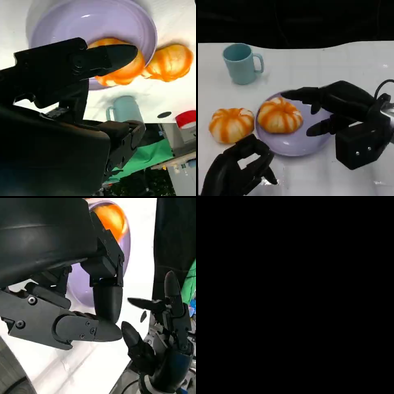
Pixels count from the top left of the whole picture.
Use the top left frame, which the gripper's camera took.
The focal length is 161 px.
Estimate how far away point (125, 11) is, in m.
0.220
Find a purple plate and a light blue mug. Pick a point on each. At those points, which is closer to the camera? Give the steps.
Purple plate: pixel (93, 24), depth ≈ 23.4 cm
Light blue mug: pixel (123, 112), depth ≈ 41.7 cm
Comparison: 23.4 < 41.7
Closer to the camera: purple plate
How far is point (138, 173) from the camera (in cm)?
217.1
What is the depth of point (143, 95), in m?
0.459
